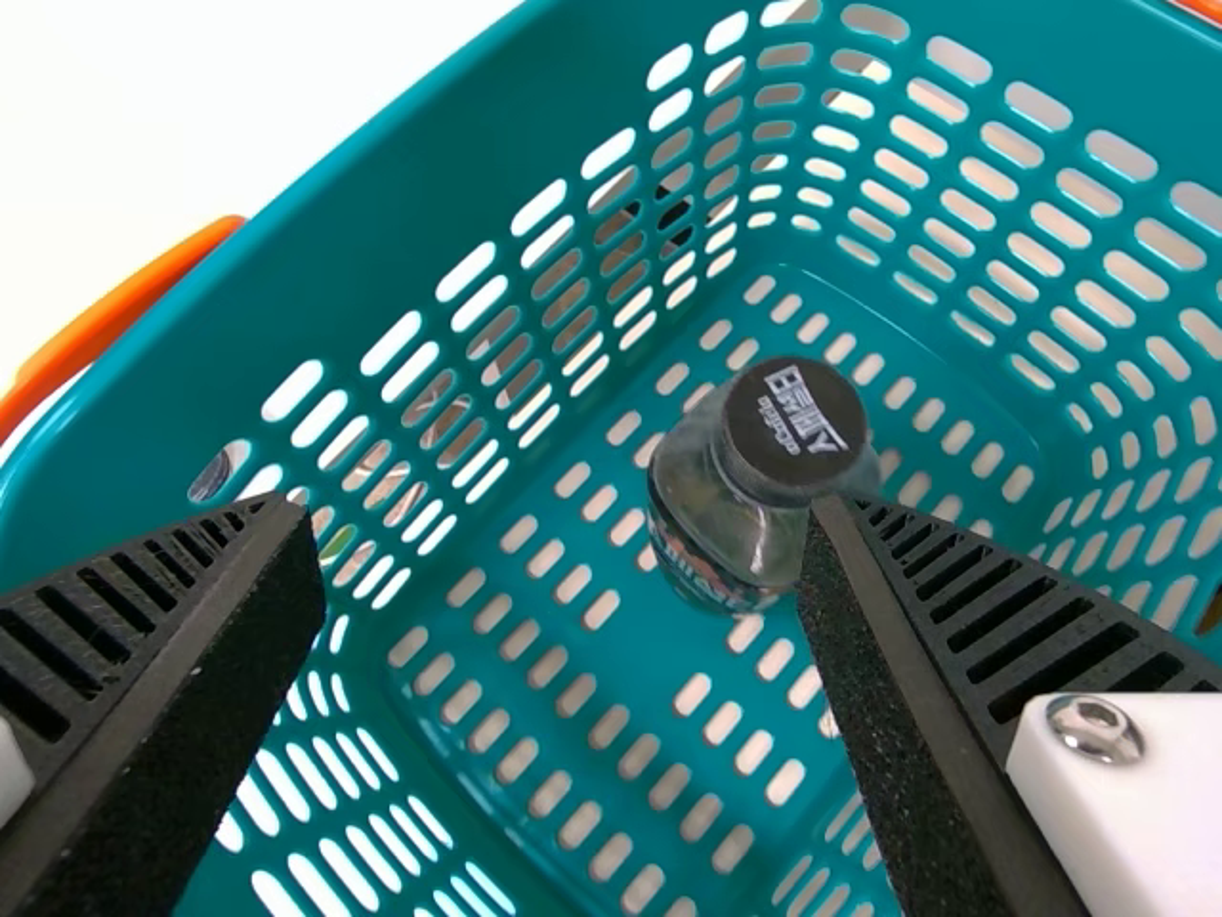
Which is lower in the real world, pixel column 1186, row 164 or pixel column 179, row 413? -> pixel column 1186, row 164
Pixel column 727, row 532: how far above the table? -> 12.5cm
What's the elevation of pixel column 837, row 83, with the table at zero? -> 10.3cm
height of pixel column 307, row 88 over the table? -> 0.0cm
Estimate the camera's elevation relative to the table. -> 34.3cm
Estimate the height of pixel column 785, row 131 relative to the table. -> 7.7cm
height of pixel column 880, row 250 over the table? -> 2.8cm
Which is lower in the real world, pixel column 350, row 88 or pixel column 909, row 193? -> pixel column 350, row 88
